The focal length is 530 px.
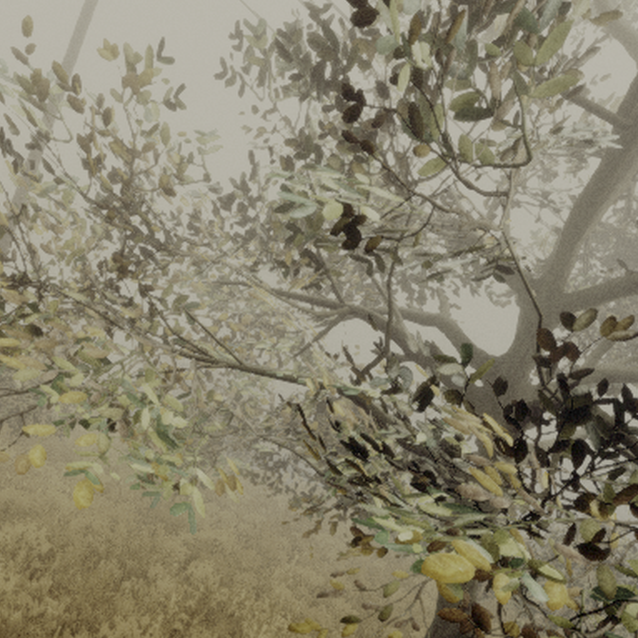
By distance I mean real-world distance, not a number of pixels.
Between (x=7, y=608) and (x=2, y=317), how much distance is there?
9.20ft

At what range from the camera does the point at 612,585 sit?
2.15 metres

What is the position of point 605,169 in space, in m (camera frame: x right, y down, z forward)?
(2.85, -1.43, 6.05)

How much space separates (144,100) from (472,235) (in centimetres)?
471

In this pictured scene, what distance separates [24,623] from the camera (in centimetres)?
467

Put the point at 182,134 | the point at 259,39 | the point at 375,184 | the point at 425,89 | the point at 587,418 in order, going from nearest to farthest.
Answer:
the point at 587,418
the point at 425,89
the point at 182,134
the point at 259,39
the point at 375,184

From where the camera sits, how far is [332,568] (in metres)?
11.2

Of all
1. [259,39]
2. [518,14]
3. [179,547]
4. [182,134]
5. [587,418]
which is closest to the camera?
[587,418]

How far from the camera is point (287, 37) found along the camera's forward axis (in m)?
5.27

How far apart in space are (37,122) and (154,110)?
1.03m

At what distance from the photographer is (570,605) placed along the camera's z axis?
2.63m

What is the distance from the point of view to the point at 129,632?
452cm

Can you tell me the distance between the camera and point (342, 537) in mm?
13618

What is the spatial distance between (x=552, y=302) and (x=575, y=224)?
0.87 metres

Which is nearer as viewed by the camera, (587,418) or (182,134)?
(587,418)

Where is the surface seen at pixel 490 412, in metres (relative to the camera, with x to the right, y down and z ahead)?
(1.99, 1.15, 6.44)

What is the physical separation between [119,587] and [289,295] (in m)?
4.57

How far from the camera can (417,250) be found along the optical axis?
9468 millimetres

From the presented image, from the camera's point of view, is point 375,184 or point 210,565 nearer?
point 210,565

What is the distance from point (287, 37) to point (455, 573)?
491 cm

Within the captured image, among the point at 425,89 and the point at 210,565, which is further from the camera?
the point at 210,565

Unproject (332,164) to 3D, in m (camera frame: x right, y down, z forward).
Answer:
(0.07, -1.18, 4.52)

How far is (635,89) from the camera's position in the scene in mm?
5808
